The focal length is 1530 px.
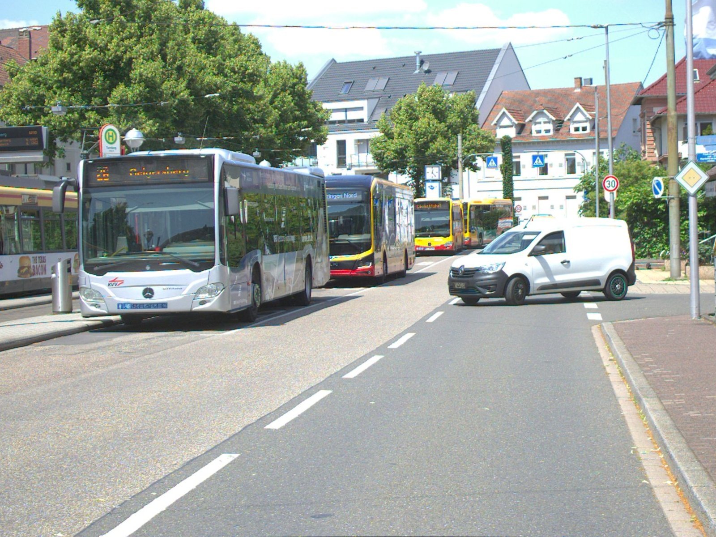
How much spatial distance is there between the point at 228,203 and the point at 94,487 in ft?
52.3

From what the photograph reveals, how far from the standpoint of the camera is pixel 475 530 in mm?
7838

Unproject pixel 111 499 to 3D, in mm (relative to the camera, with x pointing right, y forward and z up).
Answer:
(-1417, 8858, -1318)

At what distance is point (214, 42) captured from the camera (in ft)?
235

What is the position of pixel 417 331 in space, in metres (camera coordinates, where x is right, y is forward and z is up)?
(0.94, 23.99, -0.97)

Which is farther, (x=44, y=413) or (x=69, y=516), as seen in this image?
(x=44, y=413)

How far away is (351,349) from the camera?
20545 mm

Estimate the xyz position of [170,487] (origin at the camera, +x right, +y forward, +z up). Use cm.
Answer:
(-113, 927, -131)

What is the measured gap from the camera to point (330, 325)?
84.1ft

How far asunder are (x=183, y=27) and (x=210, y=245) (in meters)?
47.1

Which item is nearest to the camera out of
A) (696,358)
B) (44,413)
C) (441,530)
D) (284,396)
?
(441,530)

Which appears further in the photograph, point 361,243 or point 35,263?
point 361,243

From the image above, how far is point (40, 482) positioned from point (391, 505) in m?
2.29

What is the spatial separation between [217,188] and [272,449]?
14.7 m

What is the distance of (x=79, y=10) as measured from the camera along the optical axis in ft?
224

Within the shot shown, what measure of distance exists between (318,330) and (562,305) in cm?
813

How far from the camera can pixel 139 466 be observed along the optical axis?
999 centimetres

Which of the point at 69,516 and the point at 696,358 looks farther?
the point at 696,358

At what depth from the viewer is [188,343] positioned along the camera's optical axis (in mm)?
21835

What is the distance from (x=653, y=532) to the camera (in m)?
7.79

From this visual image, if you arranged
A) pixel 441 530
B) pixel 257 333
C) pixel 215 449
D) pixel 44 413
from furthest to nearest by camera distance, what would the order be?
pixel 257 333, pixel 44 413, pixel 215 449, pixel 441 530

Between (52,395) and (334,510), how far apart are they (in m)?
6.94

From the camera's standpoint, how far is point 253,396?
14387 mm
